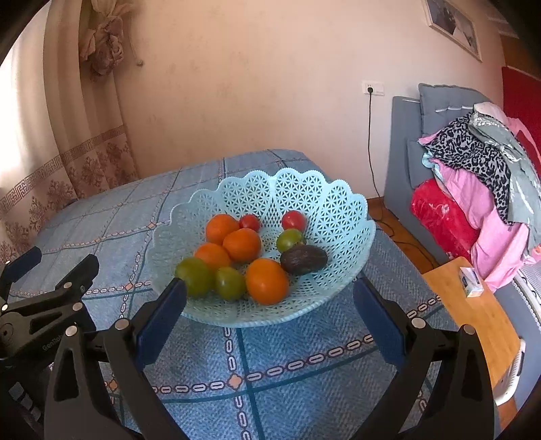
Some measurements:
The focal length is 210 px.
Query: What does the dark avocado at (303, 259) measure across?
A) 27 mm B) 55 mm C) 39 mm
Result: A)
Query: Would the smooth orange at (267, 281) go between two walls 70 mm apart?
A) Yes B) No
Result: A)
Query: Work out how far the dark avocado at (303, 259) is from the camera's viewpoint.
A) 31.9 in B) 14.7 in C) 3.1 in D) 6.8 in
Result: D)
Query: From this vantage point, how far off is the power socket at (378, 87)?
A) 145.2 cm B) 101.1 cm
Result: B)
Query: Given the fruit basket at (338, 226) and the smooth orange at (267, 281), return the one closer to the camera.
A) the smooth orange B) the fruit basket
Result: A)
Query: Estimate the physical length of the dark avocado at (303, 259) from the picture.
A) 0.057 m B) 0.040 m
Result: B)
